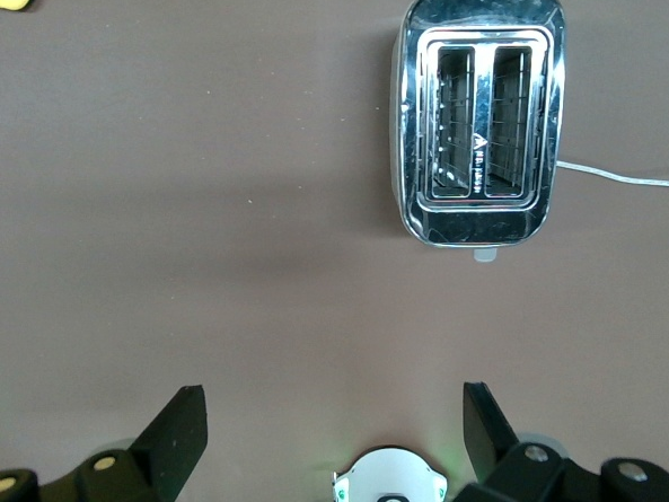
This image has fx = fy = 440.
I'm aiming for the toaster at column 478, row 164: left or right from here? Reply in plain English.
Right for the toaster at column 478, row 164.

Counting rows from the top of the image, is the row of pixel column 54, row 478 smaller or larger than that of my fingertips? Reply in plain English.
The row number is larger for pixel column 54, row 478.

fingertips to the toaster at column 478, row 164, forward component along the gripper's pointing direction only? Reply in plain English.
272 millimeters.

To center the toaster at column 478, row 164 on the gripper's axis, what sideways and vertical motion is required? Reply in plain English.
It's 125 millimeters right and 96 millimeters up in the gripper's frame.

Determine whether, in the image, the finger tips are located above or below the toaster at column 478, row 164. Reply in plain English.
The finger tips appear below the toaster at column 478, row 164 in the image.

